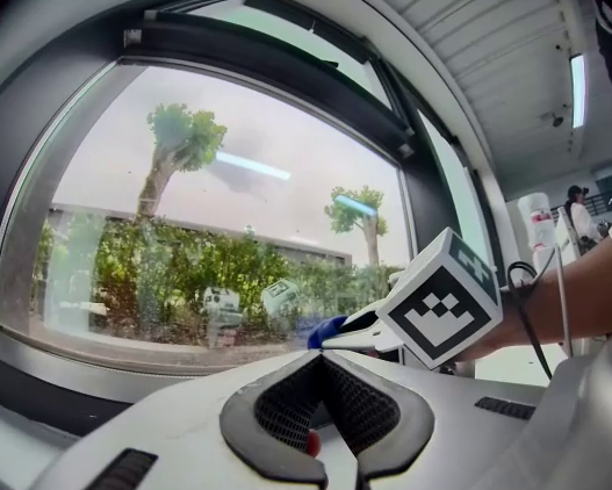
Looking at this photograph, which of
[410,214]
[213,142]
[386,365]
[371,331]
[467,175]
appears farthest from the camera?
[467,175]

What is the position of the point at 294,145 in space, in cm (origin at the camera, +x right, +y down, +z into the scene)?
(-2.8, -22.1, 36.9)

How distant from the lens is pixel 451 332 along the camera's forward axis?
0.084 m

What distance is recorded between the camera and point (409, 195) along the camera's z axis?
51.9cm

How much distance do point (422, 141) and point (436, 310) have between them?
2.097ft

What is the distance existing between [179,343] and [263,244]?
0.190m

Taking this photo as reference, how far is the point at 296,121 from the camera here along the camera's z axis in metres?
0.395

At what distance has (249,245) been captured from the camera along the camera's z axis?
268 mm

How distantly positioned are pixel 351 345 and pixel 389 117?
2.073 feet

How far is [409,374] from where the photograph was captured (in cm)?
6.1

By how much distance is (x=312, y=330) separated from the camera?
23.3 centimetres

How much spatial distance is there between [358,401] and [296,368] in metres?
0.035

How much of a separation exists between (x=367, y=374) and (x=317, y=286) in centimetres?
24.3

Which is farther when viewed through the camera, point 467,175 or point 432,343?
point 467,175

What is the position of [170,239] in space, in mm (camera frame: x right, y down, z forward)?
(-193, -11, 219)

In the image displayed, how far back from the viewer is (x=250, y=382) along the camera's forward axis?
0.064m

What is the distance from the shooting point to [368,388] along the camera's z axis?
0.191 feet

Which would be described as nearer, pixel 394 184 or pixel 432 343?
pixel 432 343

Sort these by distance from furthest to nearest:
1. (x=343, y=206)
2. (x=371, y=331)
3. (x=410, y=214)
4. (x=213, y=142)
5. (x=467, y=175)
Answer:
(x=467, y=175) > (x=410, y=214) > (x=343, y=206) > (x=213, y=142) > (x=371, y=331)

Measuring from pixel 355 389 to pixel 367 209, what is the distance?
424mm

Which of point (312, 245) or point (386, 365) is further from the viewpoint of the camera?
point (312, 245)

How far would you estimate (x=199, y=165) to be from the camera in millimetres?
265

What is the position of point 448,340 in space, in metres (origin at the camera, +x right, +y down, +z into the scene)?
(0.096, 0.063, 0.085)
